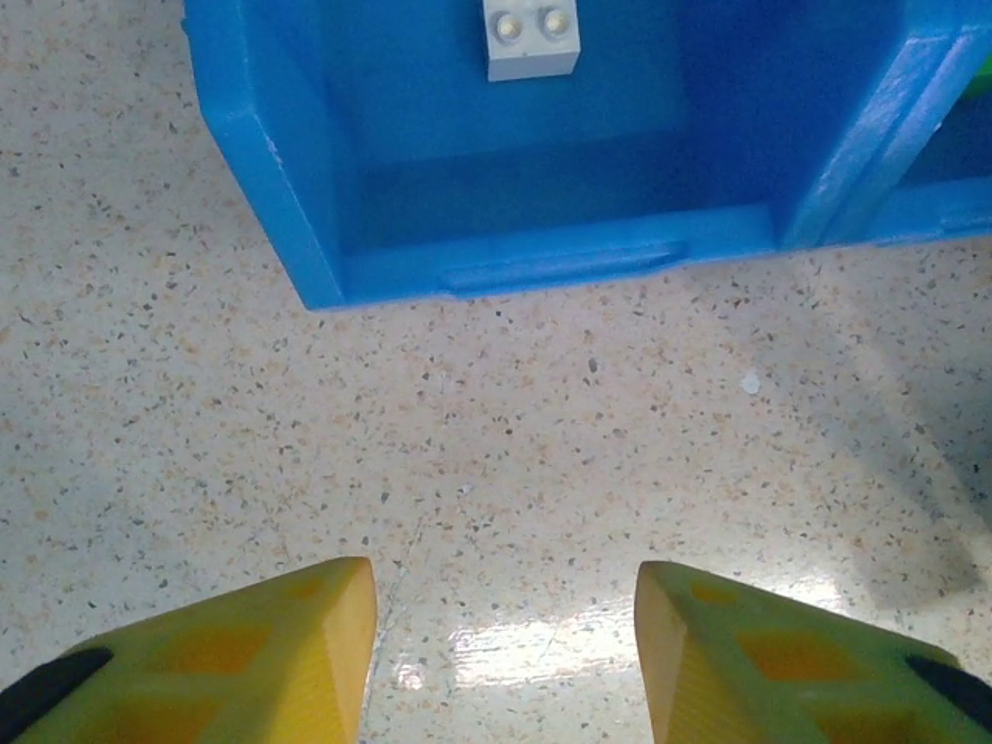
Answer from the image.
How far to the left or right of where the gripper is pointing is the blue tray @ (715, 130)?
[a] left 0.074 m [b] right 0.074 m

[b]

I'd like the distance from the camera to the blue tray @ (715, 130).
[a] 0.123 m [b] 0.214 m [c] 0.373 m [d] 0.070 m

[b]

